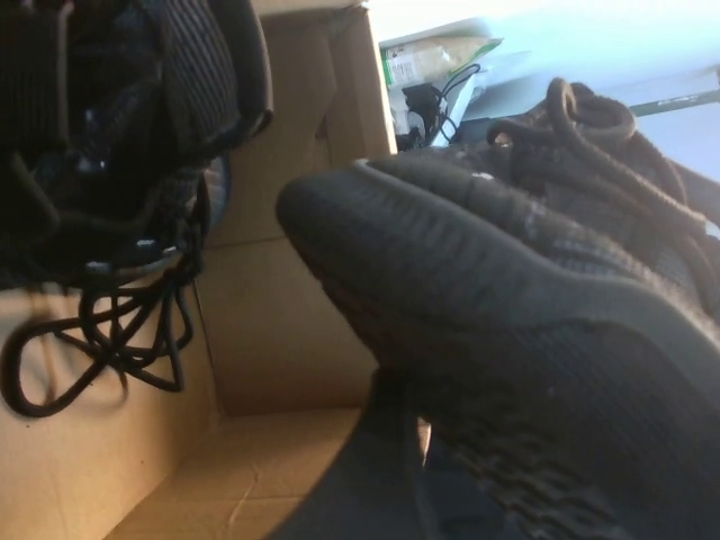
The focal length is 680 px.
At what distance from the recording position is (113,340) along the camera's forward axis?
0.27 meters

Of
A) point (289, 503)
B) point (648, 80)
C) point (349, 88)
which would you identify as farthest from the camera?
point (648, 80)

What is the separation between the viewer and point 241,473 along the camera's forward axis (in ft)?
0.98

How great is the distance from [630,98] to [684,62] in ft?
0.82

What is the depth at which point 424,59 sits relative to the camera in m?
1.21

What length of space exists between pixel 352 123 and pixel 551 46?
1250mm

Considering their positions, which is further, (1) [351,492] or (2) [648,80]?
(2) [648,80]

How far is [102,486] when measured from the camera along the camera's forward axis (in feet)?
0.86

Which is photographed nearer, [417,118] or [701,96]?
[417,118]

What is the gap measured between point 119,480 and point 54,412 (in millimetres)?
50

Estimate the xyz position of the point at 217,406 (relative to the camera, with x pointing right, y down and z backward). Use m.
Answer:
(-0.075, 0.066, -0.372)

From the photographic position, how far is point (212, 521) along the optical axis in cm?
25.8

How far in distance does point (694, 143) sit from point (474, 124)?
81.0cm

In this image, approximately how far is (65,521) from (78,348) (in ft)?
0.20

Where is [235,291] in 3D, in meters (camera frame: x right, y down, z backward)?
(-0.063, 0.003, -0.359)

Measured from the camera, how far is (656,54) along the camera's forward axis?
1.71 metres

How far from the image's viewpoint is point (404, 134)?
1.35 metres

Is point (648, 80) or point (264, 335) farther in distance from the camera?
point (648, 80)

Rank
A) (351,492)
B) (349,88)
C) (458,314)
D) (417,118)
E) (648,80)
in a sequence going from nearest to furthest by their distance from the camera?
(351,492) < (458,314) < (349,88) < (417,118) < (648,80)

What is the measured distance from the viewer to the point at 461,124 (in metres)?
1.79

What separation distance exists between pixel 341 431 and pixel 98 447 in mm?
113

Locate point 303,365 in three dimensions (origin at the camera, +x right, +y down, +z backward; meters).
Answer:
(-0.028, 0.042, -0.360)

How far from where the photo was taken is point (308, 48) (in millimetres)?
330
